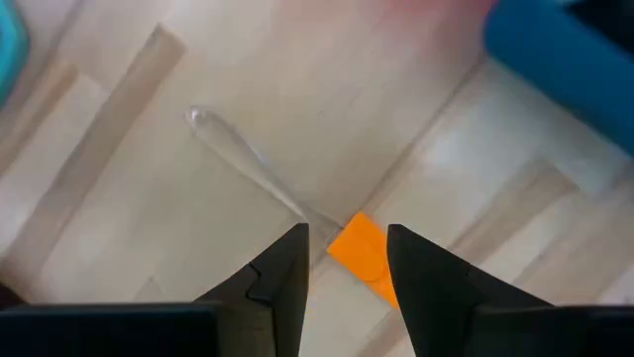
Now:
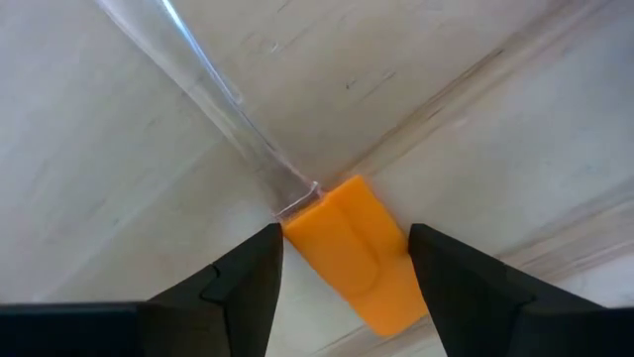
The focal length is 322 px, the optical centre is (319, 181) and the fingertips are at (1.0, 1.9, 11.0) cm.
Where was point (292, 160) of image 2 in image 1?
[328, 212]
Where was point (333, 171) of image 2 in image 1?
[350, 213]
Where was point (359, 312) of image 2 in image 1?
[379, 295]
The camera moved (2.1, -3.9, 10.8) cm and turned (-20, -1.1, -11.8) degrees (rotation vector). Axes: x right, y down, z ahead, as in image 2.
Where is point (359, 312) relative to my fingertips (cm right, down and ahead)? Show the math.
Same point in image 1: (379, 295)
Lens distortion: small
With the camera's turn undone = (379, 295) rotated by (20, 1.1, 11.8) degrees = (369, 189)
Disparity in y = 189 − 312 = -123 px
Pixels from centre = 189 − 181 = 8 px
Depth = (focal length × move down − pixels from centre × move ahead) ÷ disparity = (322 × (-3.9) − 8 × 10.8) ÷ (-123) = (-1255.8 − 86.4) ÷ (-123) = -1342.2 ÷ (-123) = 10.9 cm
Right of the camera = (x − centre x) × depth ÷ focal length = (359 − 319) × 10.9 ÷ 322 = 1.4 cm
Down from the camera = (y − centre y) × depth ÷ focal length = (312 − 181) × 10.9 ÷ 322 = 4.4 cm
Offset = (right, down, depth) − fingertips = (1.4, 4.4, 10.9) − (1.0, 1.9, 11.0) = (0.4, 2.5, -0.1) cm
Would the fingertips close on that exact spot? no
